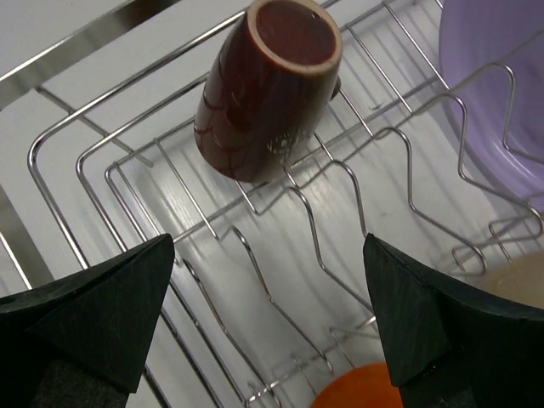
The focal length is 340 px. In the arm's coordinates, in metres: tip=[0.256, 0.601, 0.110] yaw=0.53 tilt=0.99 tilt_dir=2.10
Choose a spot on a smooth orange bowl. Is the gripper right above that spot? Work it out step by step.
Smooth orange bowl: pixel (365, 387)
Going straight down, the gripper lands at: (272, 242)
Offset right in the image ≈ 0.055 m
Offset up in the image ≈ -0.081 m
Image right, in the arm's axes = (cos(yaw), sin(yaw)) = (cos(0.53), sin(0.53)) = (0.863, 0.506)
Image up, in the arm's axes = (-sin(yaw), cos(yaw)) = (-0.506, 0.863)
Move = offset right × image right + offset up × image up = 0.055 × (0.863, 0.506) + (-0.081) × (-0.506, 0.863) = (0.088, -0.042) m
New position = tip + move = (0.256, 0.601) + (0.088, -0.042) = (0.344, 0.559) m
Length of the move = √(0.088² + (-0.042)²) = 0.098 m
Lined up (within 0.02 m)? 0.098 ≥ 0.02, so no
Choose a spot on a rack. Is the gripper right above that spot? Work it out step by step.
Rack: pixel (358, 133)
Going straight down, the gripper lands at: (272, 242)
Offset right in the image ≈ 0.063 m
Offset up in the image ≈ 0.079 m
Image right, in the arm's axes = (cos(yaw), sin(yaw)) = (cos(0.53), sin(0.53)) = (0.863, 0.506)
Image up, in the arm's axes = (-sin(yaw), cos(yaw)) = (-0.506, 0.863)
Move = offset right × image right + offset up × image up = 0.063 × (0.863, 0.506) + 0.079 × (-0.506, 0.863) = (0.014, 0.100) m
New position = tip + move = (0.256, 0.601) + (0.014, 0.100) = (0.270, 0.701) m
Length of the move = √(0.014² + 0.100²) = 0.101 m
Lined up (within 0.02 m)? 0.101 ≥ 0.02, so no
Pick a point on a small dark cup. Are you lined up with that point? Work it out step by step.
Small dark cup: pixel (270, 82)
Going straight down, the gripper lands at: (272, 242)
Offset right in the image ≈ 0.003 m
Offset up in the image ≈ 0.064 m
Image right, in the arm's axes = (cos(yaw), sin(yaw)) = (cos(0.53), sin(0.53)) = (0.863, 0.506)
Image up, in the arm's axes = (-sin(yaw), cos(yaw)) = (-0.506, 0.863)
Move = offset right × image right + offset up × image up = 0.003 × (0.863, 0.506) + 0.064 × (-0.506, 0.863) = (-0.030, 0.057) m
New position = tip + move = (0.256, 0.601) + (-0.030, 0.057) = (0.226, 0.658) m
Length of the move = √((-0.030)² + 0.057²) = 0.064 m
Lined up (within 0.02 m)? 0.064 ≥ 0.02, so no
